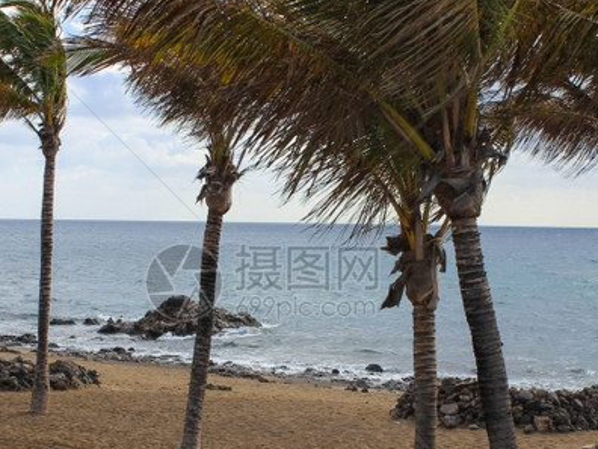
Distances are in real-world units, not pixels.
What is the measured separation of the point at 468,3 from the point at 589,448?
969 centimetres

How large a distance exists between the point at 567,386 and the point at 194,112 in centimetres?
2292

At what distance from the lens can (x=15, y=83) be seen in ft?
49.6

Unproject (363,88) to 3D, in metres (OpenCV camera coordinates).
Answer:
(0.42, -0.90, 6.28)

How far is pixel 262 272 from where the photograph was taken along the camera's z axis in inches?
2942

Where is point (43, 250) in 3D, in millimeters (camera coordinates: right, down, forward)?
(-4674, 469, 16897)

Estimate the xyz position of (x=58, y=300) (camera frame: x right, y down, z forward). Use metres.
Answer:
(-15.78, 4.94, 60.46)

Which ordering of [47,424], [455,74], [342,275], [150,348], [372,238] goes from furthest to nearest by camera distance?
[342,275] → [150,348] → [47,424] → [372,238] → [455,74]

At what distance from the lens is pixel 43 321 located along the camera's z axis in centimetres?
1623

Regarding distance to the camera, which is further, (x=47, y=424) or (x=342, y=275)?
(x=342, y=275)

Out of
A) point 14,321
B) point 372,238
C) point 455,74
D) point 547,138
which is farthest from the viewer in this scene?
point 14,321

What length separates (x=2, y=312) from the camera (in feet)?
173

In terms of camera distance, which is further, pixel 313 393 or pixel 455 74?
pixel 313 393

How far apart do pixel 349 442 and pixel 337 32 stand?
31.7ft

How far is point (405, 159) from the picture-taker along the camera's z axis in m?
7.20

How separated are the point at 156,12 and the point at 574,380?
92.7 ft

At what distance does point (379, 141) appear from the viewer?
7015 millimetres

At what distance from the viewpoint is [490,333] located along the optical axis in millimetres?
6087

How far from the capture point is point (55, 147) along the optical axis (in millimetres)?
16027

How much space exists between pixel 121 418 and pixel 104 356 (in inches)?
627

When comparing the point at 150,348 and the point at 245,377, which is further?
the point at 150,348

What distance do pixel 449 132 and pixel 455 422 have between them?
36.3ft

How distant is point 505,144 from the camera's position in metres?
8.52
